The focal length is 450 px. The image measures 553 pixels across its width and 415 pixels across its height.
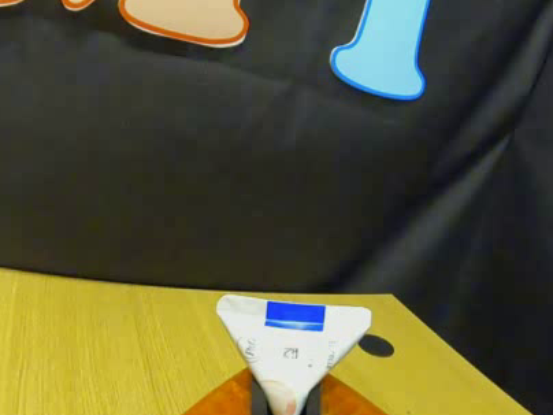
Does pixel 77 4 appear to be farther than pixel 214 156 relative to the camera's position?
No

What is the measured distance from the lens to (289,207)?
0.589 metres

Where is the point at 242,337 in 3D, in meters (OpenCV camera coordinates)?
(-0.011, 0.046, 0.131)

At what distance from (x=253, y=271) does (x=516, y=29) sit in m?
0.630

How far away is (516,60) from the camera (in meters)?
0.637

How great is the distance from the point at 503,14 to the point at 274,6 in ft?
1.383

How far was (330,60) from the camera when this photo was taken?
1.647ft

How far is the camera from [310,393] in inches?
4.61

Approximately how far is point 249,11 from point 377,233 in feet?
1.389

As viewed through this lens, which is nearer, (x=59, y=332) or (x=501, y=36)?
(x=59, y=332)

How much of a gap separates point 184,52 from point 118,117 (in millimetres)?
103

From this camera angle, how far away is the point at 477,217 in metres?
0.723

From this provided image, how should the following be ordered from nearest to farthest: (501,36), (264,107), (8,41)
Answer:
1. (8,41)
2. (264,107)
3. (501,36)

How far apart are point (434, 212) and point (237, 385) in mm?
636

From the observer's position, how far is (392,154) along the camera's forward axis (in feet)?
1.993

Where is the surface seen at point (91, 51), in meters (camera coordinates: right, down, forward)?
(-0.186, -0.173, 0.381)

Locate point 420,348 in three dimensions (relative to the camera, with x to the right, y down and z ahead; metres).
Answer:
(0.206, 0.234, 0.580)

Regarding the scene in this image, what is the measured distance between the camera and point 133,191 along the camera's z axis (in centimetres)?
47.0

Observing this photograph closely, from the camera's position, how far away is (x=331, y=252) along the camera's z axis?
66.5 centimetres

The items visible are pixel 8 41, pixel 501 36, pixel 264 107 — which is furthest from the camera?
pixel 501 36

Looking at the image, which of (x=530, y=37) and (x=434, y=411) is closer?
(x=434, y=411)

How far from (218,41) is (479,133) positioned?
1.498ft

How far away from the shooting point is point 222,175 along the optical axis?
51.5cm
